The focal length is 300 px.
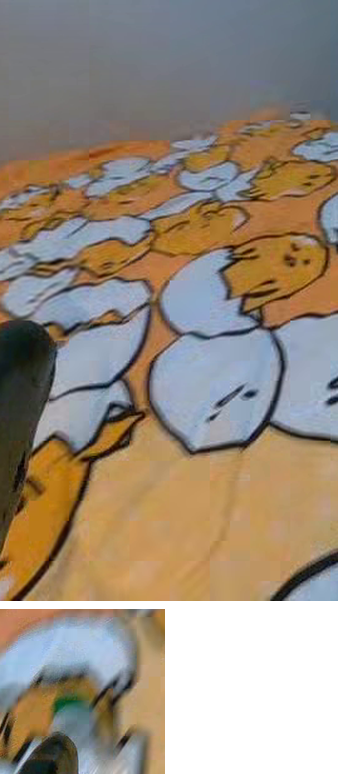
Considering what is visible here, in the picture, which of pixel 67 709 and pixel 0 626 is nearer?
pixel 67 709

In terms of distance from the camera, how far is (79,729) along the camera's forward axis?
0.22 m

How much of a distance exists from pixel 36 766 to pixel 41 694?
0.599 feet

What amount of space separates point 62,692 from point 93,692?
0.03 m

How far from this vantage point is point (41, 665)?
0.28 meters

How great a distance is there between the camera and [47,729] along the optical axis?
0.738ft

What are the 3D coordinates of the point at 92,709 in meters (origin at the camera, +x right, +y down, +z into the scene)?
(0.008, 0.014, 0.232)

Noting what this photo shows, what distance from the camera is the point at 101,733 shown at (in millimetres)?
214

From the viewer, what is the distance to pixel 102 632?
0.30 metres

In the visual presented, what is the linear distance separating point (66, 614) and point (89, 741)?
6.94 inches

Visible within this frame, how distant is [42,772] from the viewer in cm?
7.2

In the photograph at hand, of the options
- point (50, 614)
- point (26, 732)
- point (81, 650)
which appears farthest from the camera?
point (50, 614)

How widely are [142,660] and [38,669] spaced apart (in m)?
0.09

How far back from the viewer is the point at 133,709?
225 mm

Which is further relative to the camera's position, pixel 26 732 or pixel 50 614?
pixel 50 614

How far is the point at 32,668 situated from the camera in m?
0.28

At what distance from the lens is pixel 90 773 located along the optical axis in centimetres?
19.1

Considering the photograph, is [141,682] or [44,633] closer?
[141,682]

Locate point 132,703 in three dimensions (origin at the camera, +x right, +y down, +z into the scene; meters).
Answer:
(0.039, 0.009, 0.230)

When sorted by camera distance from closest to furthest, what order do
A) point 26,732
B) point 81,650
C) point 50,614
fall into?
point 26,732
point 81,650
point 50,614

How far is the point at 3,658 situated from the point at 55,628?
6.1cm

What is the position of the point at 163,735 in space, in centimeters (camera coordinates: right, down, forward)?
(5.6, 3.1, 20.3)

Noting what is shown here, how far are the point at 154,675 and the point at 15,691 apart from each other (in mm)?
118
